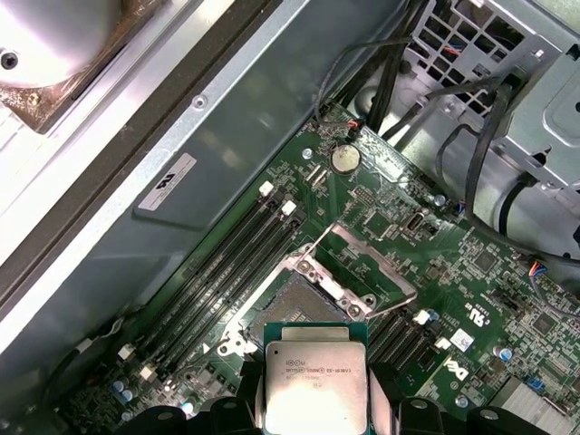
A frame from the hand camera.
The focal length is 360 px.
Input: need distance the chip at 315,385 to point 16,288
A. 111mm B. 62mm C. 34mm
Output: A
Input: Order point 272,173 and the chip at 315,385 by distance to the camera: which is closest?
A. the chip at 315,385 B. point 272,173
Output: A
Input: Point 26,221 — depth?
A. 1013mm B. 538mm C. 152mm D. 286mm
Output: D
